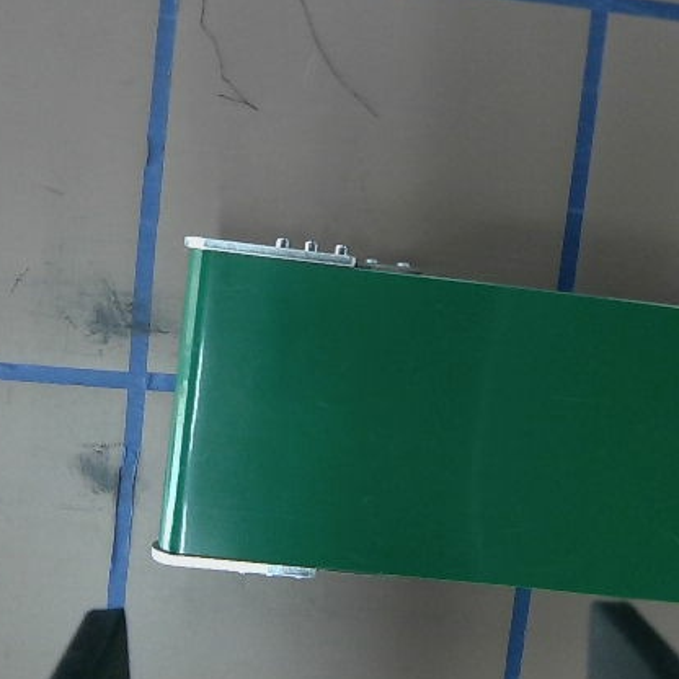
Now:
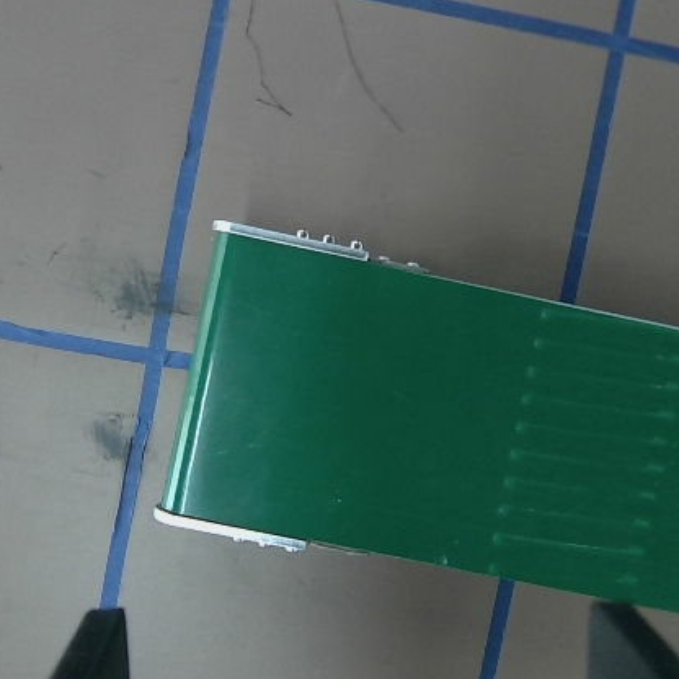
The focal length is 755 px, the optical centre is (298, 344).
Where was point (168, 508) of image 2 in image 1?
[167, 548]
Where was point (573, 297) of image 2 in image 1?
[571, 283]
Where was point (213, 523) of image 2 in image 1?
[215, 559]
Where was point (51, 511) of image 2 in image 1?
[43, 552]
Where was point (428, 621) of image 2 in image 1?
[446, 626]
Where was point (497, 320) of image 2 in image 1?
[497, 317]
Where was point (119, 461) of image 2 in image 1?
[110, 493]
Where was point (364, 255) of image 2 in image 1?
[351, 261]
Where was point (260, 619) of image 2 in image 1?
[273, 641]
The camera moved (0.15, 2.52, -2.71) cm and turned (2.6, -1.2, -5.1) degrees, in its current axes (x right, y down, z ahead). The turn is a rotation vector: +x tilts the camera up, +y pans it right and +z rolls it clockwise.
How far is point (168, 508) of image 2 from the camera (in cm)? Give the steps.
Same point in image 1: (167, 548)
Lens distortion: small
With the camera's turn undone = (167, 548) rotated by (-2.6, 1.2, 5.1) degrees = (162, 572)
Parallax in y = 572 - 508 = 64 px
Pixels from centre = 572 - 344 = 228 px
Depth = (focal length * move down - pixels from centre * move ahead) / parallax = (755 * 2.52 - 228 * (-2.71)) / 64 = (1902.6 - (-617.88)) / 64 = 2520.48 / 64 = 39.4 cm
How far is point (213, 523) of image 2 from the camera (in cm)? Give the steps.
Same point in image 1: (215, 559)
Lens distortion: small
With the camera's turn undone = (215, 559) rotated by (-2.6, 1.2, 5.1) degrees = (209, 588)
Parallax in y = 588 - 523 = 65 px
Pixels from centre = 588 - 344 = 244 px
Depth = (focal length * move down - pixels from centre * move ahead) / parallax = (755 * 2.52 - 244 * (-2.71)) / 65 = (1902.6 - (-661.24)) / 65 = 2563.84 / 65 = 39.4 cm
